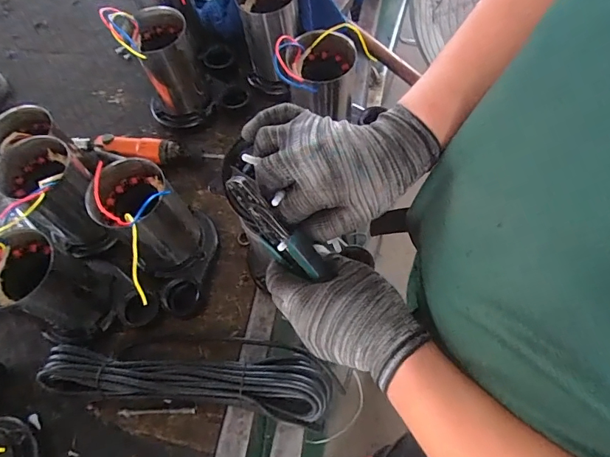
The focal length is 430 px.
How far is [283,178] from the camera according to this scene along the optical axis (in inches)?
14.09

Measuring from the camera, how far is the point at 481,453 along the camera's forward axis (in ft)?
0.92

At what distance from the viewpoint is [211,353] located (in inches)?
22.79

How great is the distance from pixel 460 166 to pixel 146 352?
466 millimetres

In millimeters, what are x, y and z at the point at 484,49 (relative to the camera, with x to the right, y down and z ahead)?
(149, -148, 354)

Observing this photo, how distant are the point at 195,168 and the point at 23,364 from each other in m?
0.38

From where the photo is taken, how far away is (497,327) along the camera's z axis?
0.28 meters

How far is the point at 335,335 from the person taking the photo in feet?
1.23

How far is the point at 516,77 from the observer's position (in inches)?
12.05

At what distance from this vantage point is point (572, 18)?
0.27 meters

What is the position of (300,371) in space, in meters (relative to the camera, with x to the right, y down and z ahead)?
(-0.005, 0.174, 0.521)

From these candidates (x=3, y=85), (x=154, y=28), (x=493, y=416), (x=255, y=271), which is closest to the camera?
(x=493, y=416)

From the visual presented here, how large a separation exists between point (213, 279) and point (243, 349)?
0.373 feet

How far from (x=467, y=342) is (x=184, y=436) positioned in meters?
0.39

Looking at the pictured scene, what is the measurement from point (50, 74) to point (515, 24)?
0.83 meters

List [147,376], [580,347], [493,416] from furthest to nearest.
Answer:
[147,376] > [493,416] > [580,347]

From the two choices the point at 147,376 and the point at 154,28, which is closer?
the point at 147,376

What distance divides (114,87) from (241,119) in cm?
27.0

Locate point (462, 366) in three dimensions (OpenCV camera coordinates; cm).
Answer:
(12.1, 10.6, 33.0)

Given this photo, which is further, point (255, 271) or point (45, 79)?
point (45, 79)

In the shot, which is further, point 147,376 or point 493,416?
point 147,376

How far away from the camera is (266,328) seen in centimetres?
58.9

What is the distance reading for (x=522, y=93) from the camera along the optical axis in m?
0.29
